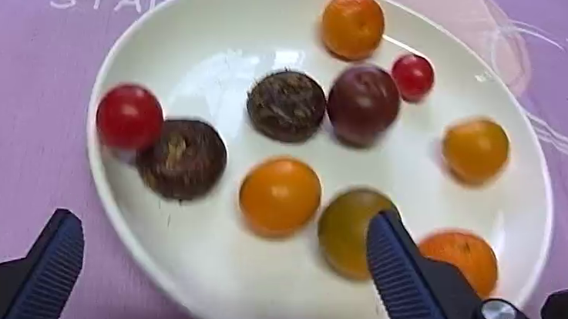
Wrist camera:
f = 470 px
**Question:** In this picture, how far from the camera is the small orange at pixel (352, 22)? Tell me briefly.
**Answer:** In this image, the depth of the small orange at pixel (352, 22) is roughly 0.292m.

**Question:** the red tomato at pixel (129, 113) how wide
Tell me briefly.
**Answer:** The true width of the red tomato at pixel (129, 113) is 0.029m.

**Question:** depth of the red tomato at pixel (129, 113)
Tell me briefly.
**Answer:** From the lens, the red tomato at pixel (129, 113) is about 0.199m away.

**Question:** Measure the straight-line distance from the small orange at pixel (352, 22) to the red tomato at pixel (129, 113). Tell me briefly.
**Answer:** From the small orange at pixel (352, 22) to the red tomato at pixel (129, 113) it is 0.163m.

